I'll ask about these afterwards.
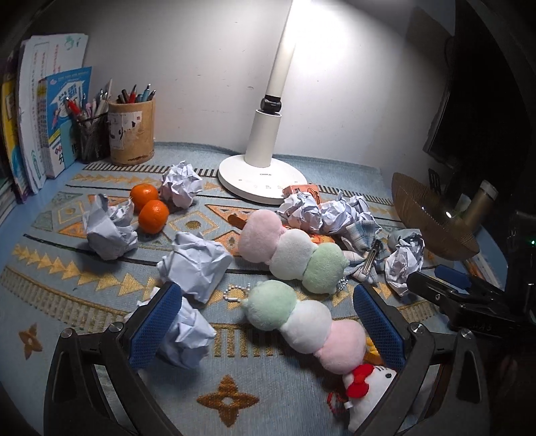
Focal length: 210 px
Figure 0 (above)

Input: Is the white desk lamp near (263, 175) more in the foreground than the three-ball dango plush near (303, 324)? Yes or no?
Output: No.
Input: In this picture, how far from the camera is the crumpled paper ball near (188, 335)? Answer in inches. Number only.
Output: 3.8
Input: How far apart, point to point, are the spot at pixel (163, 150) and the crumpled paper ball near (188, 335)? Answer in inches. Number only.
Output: 15.7
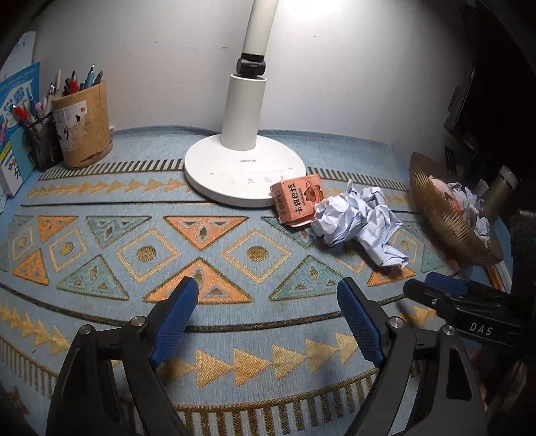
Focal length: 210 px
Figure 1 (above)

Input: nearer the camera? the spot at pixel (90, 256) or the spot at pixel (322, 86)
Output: spot at pixel (90, 256)
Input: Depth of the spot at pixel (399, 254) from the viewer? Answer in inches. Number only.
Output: 7.4
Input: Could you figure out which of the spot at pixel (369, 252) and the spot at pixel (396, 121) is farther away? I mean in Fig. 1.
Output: spot at pixel (396, 121)
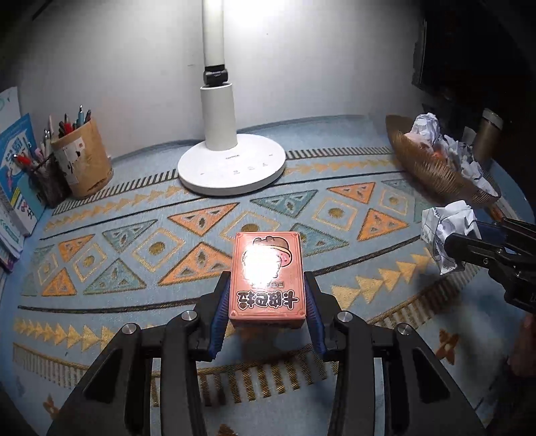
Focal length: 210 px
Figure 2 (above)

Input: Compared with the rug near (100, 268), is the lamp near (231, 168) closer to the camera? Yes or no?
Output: No.
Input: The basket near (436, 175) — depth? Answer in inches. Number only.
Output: 7.9
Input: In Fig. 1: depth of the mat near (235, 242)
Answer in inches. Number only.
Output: 7.3
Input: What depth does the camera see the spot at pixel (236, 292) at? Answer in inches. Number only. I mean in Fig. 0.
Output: 7.4
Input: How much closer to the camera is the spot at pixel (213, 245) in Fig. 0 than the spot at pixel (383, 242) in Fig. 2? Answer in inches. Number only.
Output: 1.6
